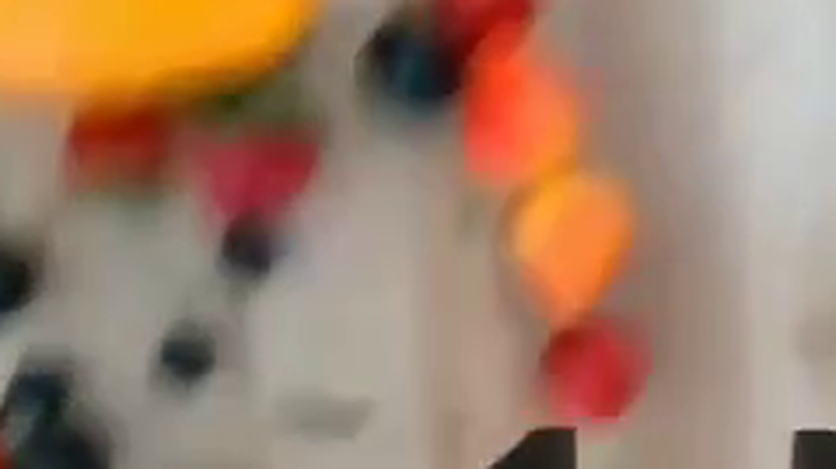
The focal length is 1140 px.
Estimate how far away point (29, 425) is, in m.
0.28
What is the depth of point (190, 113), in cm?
26.0
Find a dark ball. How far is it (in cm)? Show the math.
Position in the image: (411, 64)
Edges: (374, 31), (446, 103)
Span in pixels = sqrt((446 - 374)**2 + (103 - 31)**2) = 102 px
Real span ~ 2.3 cm
Depth = focal length * real span / span in pixels = 1140 * 2.3 / 102 = 25.7 cm
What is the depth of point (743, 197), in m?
0.29
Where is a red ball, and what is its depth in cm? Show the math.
Position in the image: (596, 351)
Edges: (543, 372), (645, 372)
Span in pixels = 645 - 543 = 102 px
Real span ~ 2.4 cm
Depth = focal length * real span / span in pixels = 1140 * 2.4 / 102 = 26.8 cm
